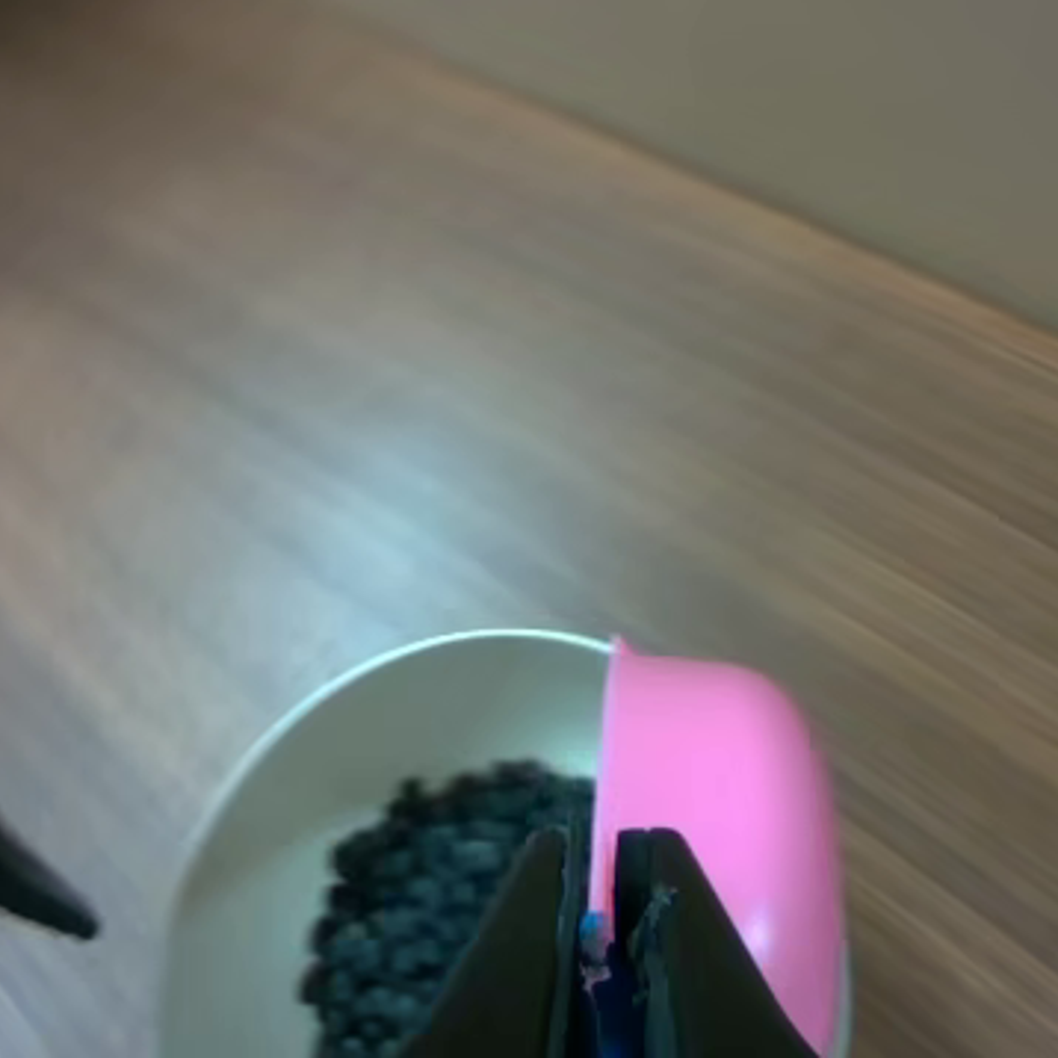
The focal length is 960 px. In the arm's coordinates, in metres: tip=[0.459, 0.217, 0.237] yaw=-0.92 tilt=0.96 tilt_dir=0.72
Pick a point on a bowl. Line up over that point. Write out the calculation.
Bowl: at (465, 701)
Going straight down, the gripper lands at: (695, 1018)
Error right in the image ≈ -0.064 m
Error up in the image ≈ 0.081 m
Image right, in the arm's axes = (cos(yaw), sin(yaw)) = (cos(-0.92), sin(-0.92)) = (0.606, -0.796)
Image up, in the arm's axes = (-sin(yaw), cos(yaw)) = (0.796, 0.606)
Move = error right × image right + error up × image up = -0.064 × (0.606, -0.796) + 0.081 × (0.796, 0.606) = (0.026, 0.100) m
Target = tip + move = (0.459, 0.217) + (0.026, 0.100) = (0.485, 0.317) m
Length of the move = √(0.026² + 0.100²) = 0.103 m
Already lined up (within 0.02 m)? 0.103 ≥ 0.02, so no
